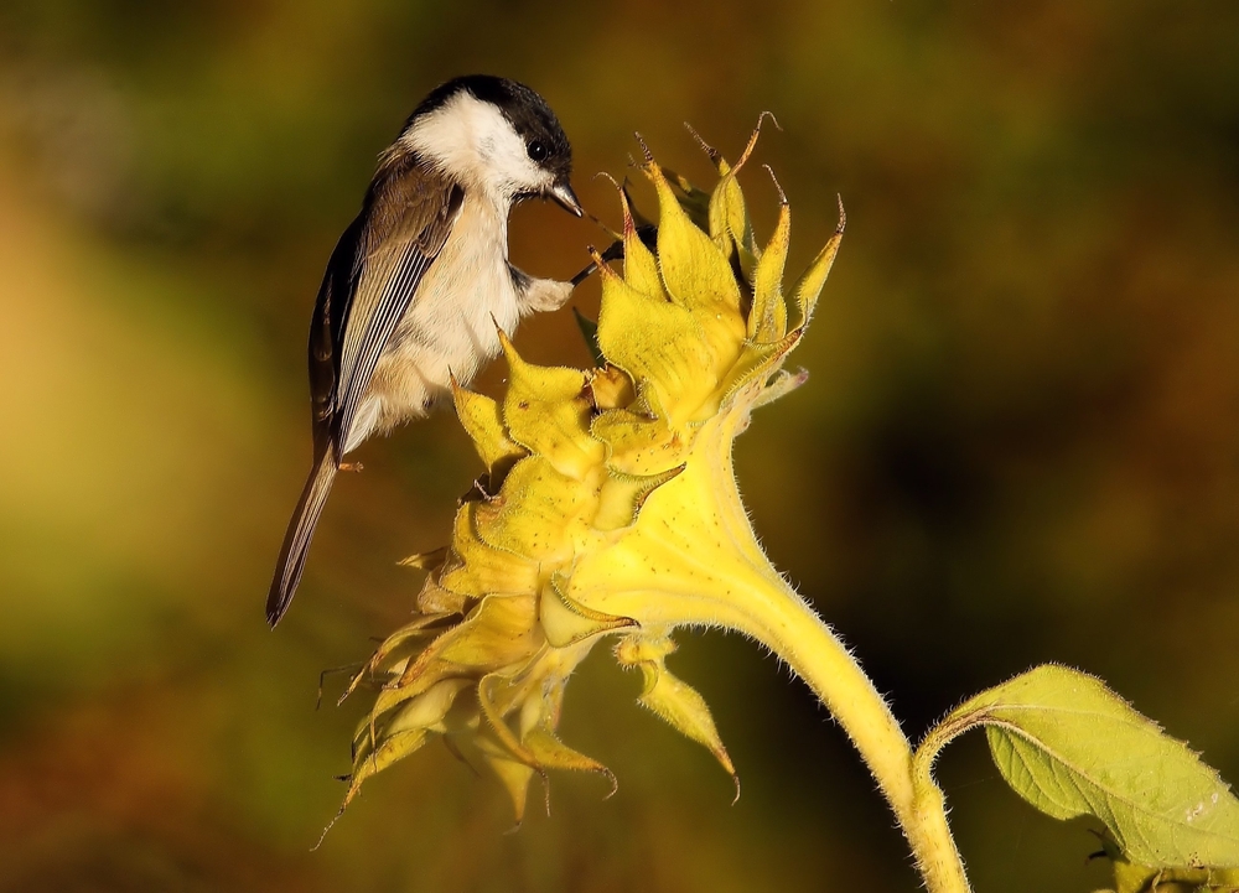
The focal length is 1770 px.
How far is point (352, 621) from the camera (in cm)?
37.9
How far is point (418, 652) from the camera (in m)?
0.226
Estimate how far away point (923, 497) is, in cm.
36.1
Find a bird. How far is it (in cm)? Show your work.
Position in the image: (426, 279)
Edge pixels: (267, 617), (523, 86)
Size in pixels = √((523 − 267)² + (617 − 86)²) = 589 px
True size ≈ 11.7 cm
Distance = focal length × true size / size in pixels = 1770 × 11.7 / 589 = 35.2 cm
